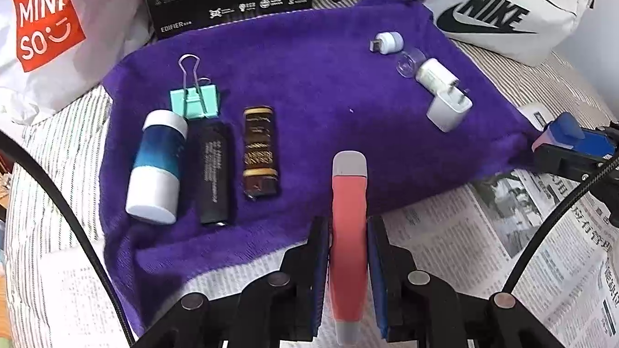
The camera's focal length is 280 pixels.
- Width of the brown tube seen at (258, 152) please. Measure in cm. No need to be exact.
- About 2 centimeters across.
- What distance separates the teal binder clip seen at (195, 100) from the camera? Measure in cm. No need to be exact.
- It's 20 centimeters away.
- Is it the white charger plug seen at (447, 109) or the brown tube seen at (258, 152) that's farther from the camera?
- The white charger plug is further away.
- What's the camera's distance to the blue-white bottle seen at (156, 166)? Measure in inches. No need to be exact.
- The camera is 6 inches from the blue-white bottle seen at (156, 166).
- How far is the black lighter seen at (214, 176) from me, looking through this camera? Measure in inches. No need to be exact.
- Its depth is about 7 inches.
